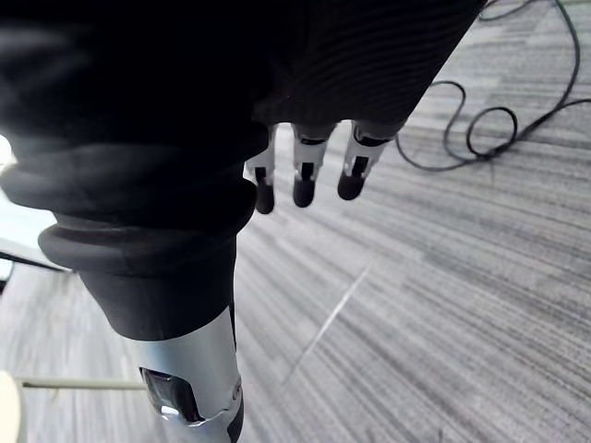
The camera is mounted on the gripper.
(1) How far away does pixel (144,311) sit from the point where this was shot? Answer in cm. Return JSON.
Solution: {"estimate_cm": 6.2}
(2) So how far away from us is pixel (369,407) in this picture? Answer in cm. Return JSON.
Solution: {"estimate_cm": 47.7}
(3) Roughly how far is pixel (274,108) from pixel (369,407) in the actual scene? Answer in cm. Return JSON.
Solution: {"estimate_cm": 53.8}
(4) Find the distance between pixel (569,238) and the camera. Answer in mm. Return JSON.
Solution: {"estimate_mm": 401}
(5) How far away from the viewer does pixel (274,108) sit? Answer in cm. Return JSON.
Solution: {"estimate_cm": 8.6}
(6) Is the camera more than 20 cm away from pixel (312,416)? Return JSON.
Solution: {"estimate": true}
